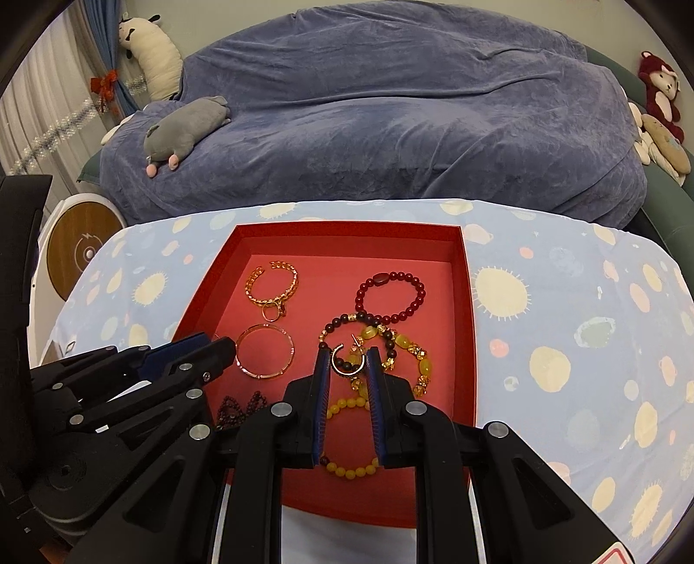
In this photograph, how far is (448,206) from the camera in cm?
32.8

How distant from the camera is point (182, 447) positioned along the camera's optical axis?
0.054 m

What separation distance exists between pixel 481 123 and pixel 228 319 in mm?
844

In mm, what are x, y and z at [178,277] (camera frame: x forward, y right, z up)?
(320, -237, 20)

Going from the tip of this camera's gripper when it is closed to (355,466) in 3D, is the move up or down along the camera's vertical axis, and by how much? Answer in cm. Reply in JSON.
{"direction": "down", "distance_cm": 9.0}

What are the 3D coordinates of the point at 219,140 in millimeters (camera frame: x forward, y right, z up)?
(793, -477, 558)

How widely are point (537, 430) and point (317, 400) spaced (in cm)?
19.3

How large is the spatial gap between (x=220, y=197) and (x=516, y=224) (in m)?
0.857

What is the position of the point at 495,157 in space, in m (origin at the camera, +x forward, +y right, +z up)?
(0.599, 0.410, 0.375)

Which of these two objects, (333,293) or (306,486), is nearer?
(306,486)

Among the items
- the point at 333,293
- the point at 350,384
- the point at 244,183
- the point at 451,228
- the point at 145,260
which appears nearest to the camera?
the point at 350,384

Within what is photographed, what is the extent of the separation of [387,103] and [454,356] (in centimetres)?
87.5

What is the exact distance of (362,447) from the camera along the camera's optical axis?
175 millimetres

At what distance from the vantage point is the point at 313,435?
0.069 m

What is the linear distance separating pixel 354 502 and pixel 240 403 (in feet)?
0.411

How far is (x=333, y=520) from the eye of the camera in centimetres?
14.2

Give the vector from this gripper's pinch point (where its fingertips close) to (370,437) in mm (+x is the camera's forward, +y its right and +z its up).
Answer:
(50, 15, -71)

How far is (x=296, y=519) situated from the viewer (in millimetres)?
144

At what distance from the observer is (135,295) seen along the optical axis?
1.022 feet

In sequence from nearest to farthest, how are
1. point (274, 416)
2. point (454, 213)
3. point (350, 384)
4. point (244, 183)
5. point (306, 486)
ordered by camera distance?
point (274, 416)
point (306, 486)
point (350, 384)
point (454, 213)
point (244, 183)

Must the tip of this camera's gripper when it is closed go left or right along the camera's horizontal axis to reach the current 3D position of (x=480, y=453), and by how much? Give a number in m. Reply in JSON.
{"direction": "right", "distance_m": 0.036}

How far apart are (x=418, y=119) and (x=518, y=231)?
0.556m

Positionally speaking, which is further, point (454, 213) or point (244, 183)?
point (244, 183)

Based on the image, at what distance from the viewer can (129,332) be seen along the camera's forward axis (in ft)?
0.887

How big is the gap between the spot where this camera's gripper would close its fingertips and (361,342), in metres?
0.096

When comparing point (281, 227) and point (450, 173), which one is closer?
point (281, 227)

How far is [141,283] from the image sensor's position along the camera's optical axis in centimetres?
32.6
